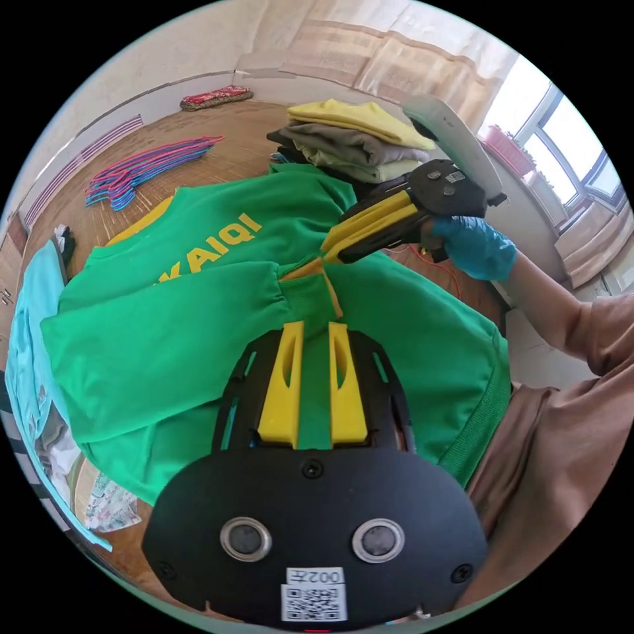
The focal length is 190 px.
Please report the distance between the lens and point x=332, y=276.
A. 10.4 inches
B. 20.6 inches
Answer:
A
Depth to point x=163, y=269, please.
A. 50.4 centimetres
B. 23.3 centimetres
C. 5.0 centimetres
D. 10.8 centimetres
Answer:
B
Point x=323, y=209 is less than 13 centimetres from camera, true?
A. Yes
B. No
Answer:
B
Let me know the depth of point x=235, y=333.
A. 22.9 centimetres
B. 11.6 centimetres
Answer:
A
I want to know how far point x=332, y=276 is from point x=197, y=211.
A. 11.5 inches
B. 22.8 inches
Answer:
A
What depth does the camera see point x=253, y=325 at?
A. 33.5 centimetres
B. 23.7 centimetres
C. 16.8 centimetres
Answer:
B
